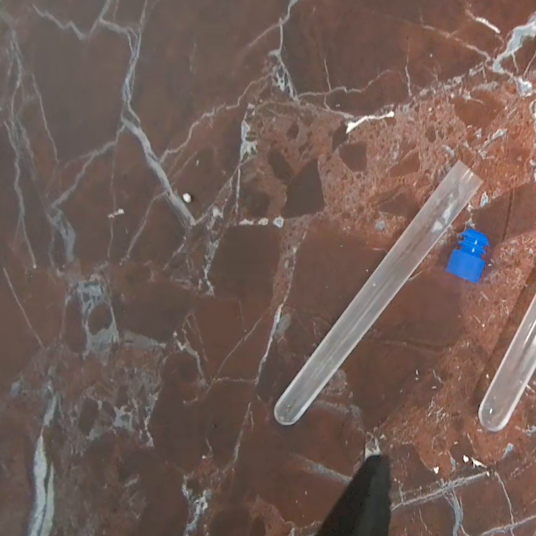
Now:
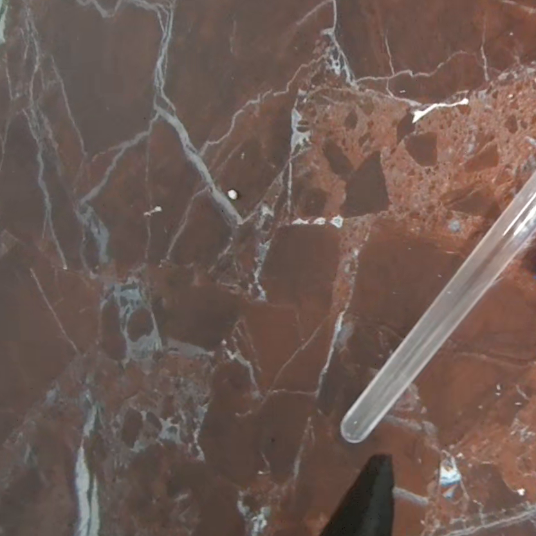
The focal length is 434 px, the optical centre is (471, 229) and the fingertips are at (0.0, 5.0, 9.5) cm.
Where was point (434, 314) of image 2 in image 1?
[358, 305]
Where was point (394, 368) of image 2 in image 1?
[322, 356]
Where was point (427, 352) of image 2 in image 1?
[351, 341]
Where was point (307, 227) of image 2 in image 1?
[252, 227]
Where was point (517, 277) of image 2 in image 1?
[434, 270]
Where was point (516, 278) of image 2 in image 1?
[433, 271]
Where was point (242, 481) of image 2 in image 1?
[187, 466]
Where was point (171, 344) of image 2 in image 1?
[127, 337]
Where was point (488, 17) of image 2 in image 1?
[411, 40]
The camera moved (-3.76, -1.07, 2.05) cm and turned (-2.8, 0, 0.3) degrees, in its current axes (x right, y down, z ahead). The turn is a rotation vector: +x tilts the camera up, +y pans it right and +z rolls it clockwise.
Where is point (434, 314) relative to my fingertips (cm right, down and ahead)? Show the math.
Same point in image 1: (358, 305)
Lens distortion: small
Corrected for the turn = (358, 305) rotated by (2.8, 0, -0.3) degrees = (359, 284)
Shift in x = 359 - 434 = -75 px
Pixels from centre = 359 - 471 = -112 px
Depth = (focal length * move right - pixels from centre * move ahead) / shift = (434 * (-3.76) - (-112) * 2.05) / (-75) = (-1631.84 - (-229.6)) / (-75) = -1402.24 / (-75) = 18.7 cm
Right of the camera: about -1.6 cm
Down from the camera: about 3.4 cm
From the fingertips = (right, down, depth) - fingertips = (-1.6, 3.4, 18.7) - (0.0, 5.0, 9.5) = (-1.6, -1.6, 9.2) cm
Between the fingers? no
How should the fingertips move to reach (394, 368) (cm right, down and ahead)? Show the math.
Same point in image 1: (322, 356)
Lens distortion: small
Corrected for the turn = (322, 356) rotated by (2.8, 0, -0.3) degrees = (325, 334)
Shift in x = 325 - 394 = -69 px
Pixels from centre = 325 - 471 = -146 px
Depth = (focal length * move right - pixels from centre * move ahead) / shift = (434 * (-3.76) - (-146) * 2.05) / (-69) = (-1631.84 - (-299.3)) / (-69) = -1332.54 / (-69) = 19.3 cm
Right of the camera: about -3.4 cm
Down from the camera: about 5.8 cm
From the fingertips = (right, down, depth) - fingertips = (-3.4, 5.8, 19.3) - (0.0, 5.0, 9.5) = (-3.4, 0.8, 9.8) cm
Between the fingers? no
